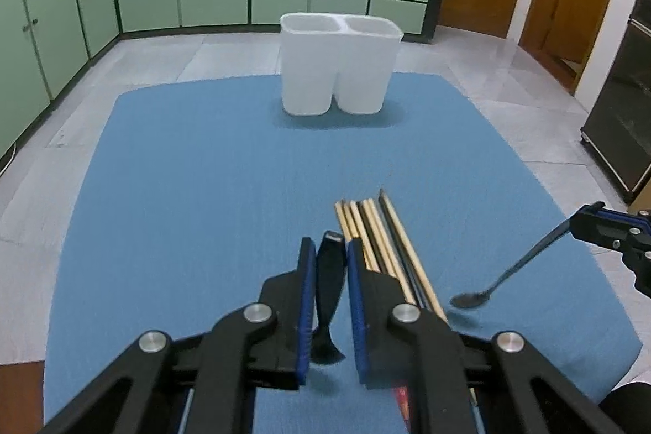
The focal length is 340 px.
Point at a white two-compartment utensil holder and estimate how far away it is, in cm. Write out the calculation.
Location: (339, 63)
Edge pixels: (279, 64), (395, 64)
Size in the image = 395 - 279 = 116 px
Physical size ~ 14.9 cm
Depth = focal length * physical size / size in the image = 340 * 14.9 / 116 = 43.7 cm
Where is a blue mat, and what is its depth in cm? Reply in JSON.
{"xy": [197, 191], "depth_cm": 33.6}
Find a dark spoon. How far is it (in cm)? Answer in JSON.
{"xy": [329, 291], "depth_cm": 11.7}
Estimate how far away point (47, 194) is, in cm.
89.0
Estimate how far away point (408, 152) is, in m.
0.418
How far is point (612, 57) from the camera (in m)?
1.493
